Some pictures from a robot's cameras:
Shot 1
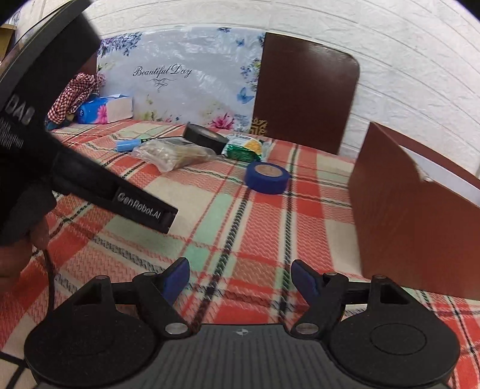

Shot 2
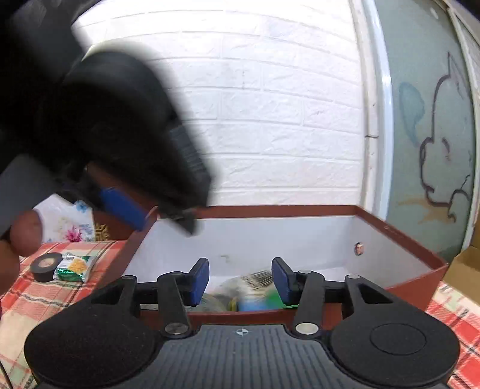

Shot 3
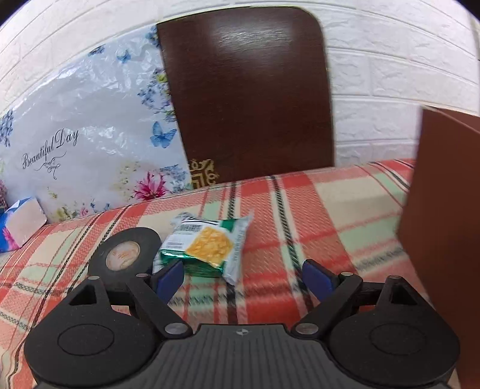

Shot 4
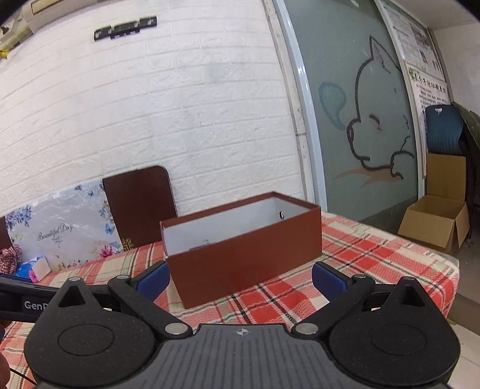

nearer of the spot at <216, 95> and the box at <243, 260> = the box at <243, 260>
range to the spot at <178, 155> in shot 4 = 0.62 m
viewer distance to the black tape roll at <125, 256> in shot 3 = 0.17 m
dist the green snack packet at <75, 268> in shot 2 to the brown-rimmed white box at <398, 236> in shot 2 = 0.45 m
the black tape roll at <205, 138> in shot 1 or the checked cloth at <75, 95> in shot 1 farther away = the checked cloth
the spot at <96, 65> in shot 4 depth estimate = 0.46 m
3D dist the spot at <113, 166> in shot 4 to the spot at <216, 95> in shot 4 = 0.38 m
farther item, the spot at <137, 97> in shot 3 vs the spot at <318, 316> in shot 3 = the spot at <137, 97> in shot 3
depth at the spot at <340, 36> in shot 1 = 0.34 m
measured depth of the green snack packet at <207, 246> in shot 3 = 0.15 m
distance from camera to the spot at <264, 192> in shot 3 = 0.24 m
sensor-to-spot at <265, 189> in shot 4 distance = 0.73 m
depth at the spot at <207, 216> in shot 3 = 0.22 m
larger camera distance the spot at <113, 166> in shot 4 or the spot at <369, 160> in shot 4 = the spot at <369, 160> in shot 4
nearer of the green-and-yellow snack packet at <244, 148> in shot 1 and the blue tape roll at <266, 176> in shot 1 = the blue tape roll
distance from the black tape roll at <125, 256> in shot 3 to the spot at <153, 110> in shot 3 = 0.18 m
